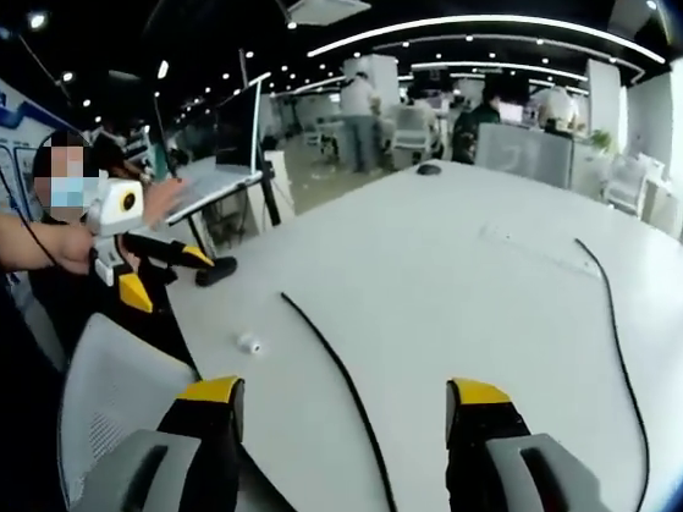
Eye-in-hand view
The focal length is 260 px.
### Estimate how far from the lens point (538, 312) is. Round it. Spell it out.
Thirty-one centimetres.

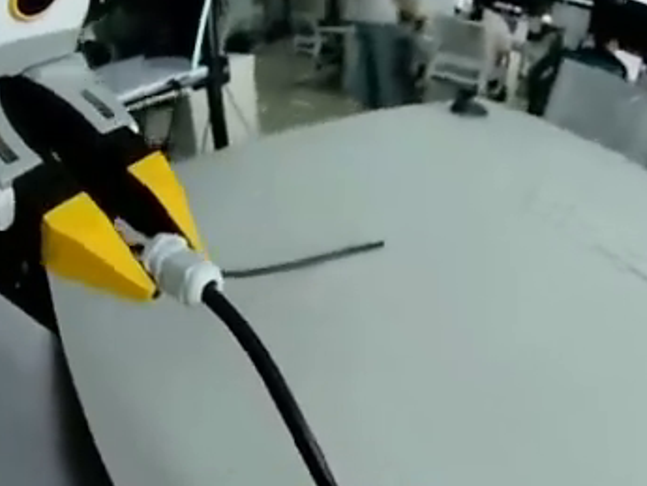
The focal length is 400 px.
### Estimate how far from the lens point (636, 483) is. Round it. Spell it out.
Eighteen centimetres.

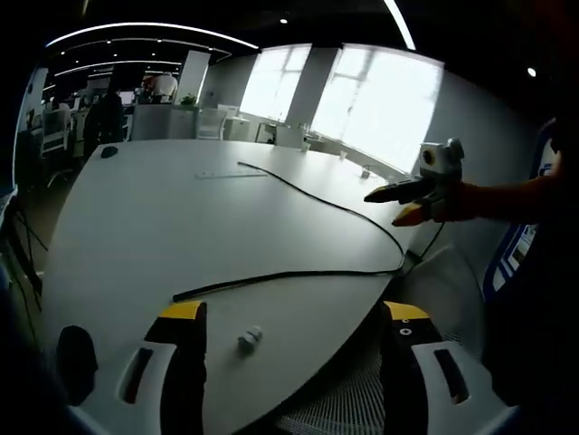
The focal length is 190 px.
### Estimate how far from the lens point (213, 321) is. Round it. Spell it out.
Twenty-one centimetres.

